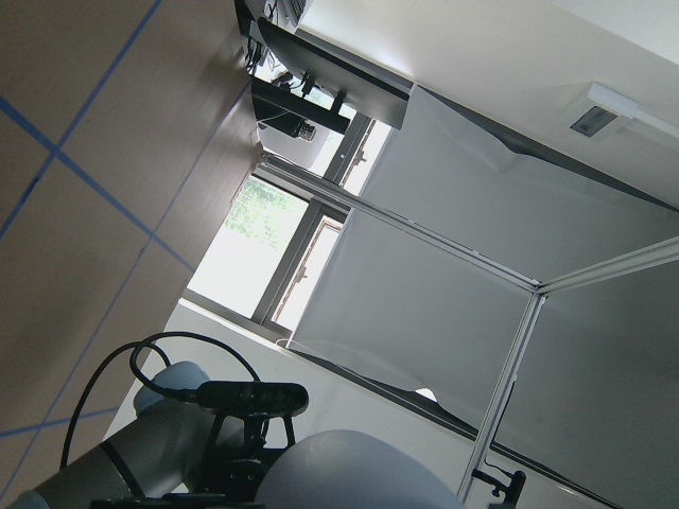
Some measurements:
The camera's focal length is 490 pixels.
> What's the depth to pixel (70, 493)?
About 37.7 centimetres
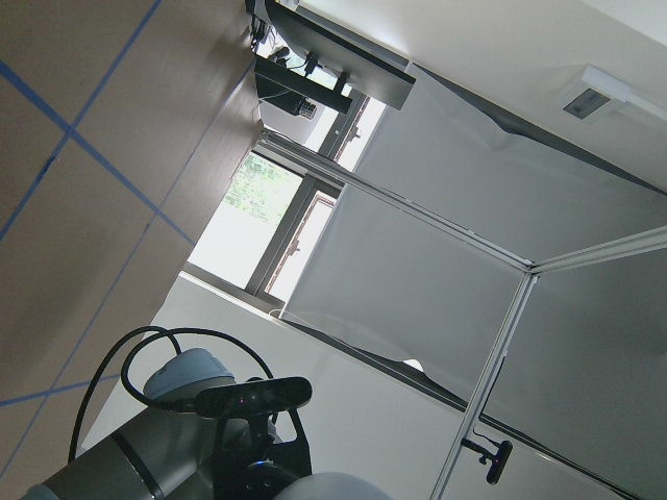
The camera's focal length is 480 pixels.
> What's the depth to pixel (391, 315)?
About 267.3 centimetres
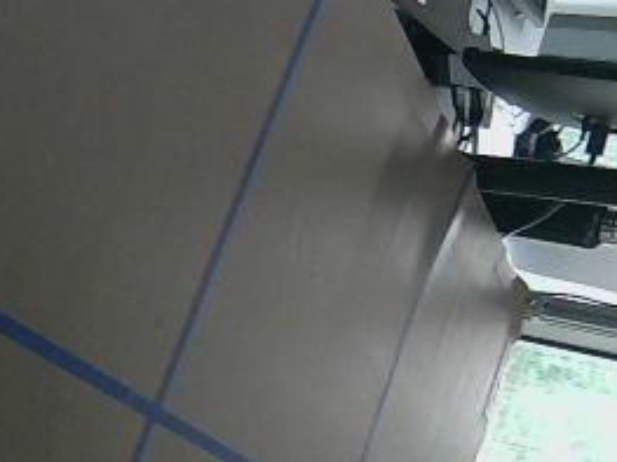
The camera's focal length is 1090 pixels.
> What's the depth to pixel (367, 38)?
About 91.5 centimetres
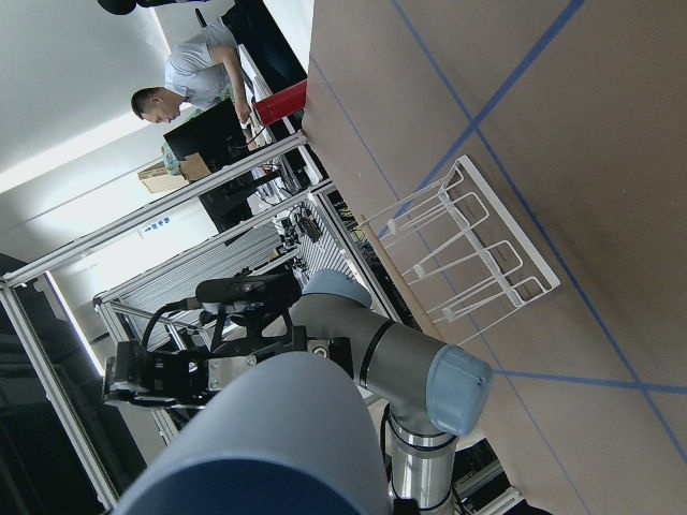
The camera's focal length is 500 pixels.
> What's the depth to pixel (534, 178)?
About 59.0 centimetres
